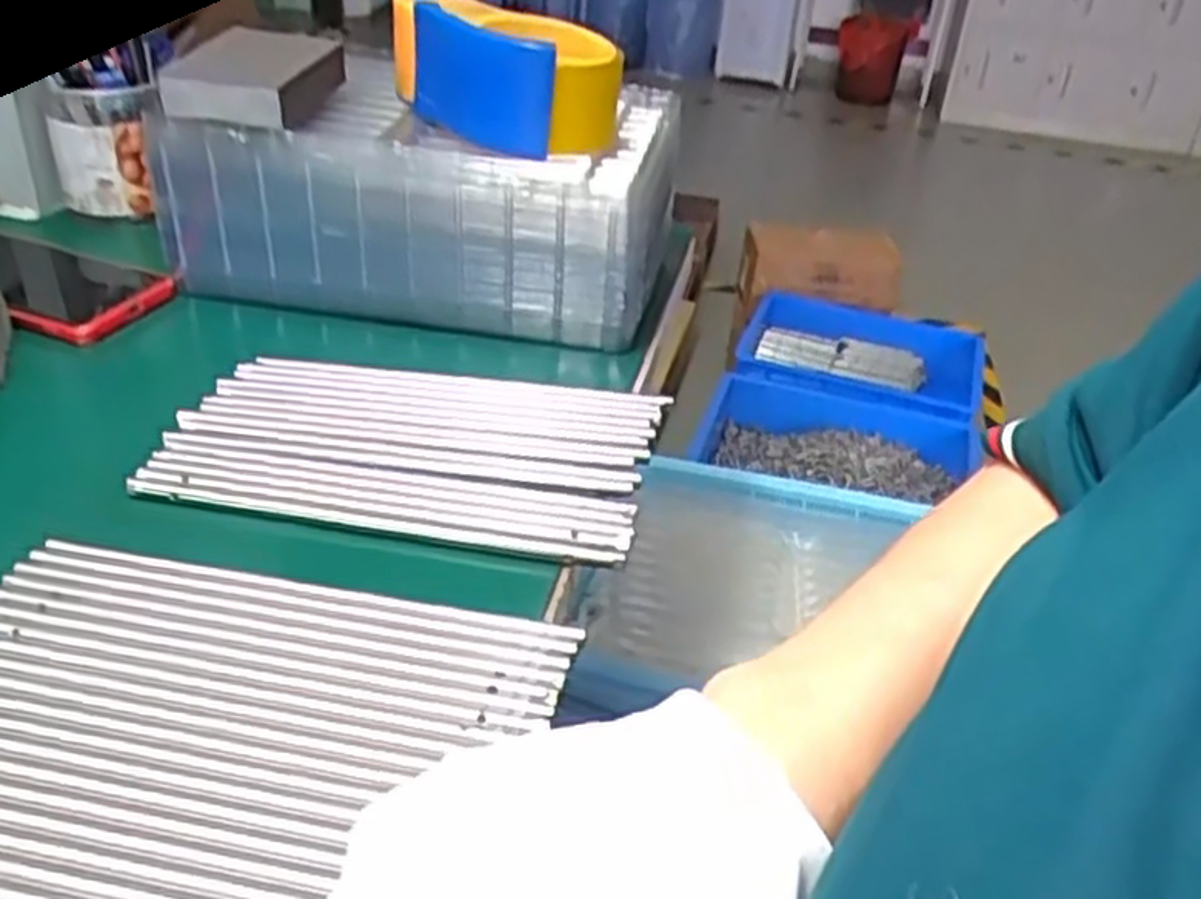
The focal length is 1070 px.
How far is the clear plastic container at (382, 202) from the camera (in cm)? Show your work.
Edge pixels: (162, 245), (671, 209)
True size ≈ 31.4 cm
Size in pixels = √((671 − 162)² + (245 − 209)²) = 510 px
Depth = focal length × true size ÷ size in pixels = 1070 × 31.4 ÷ 510 = 65.9 cm
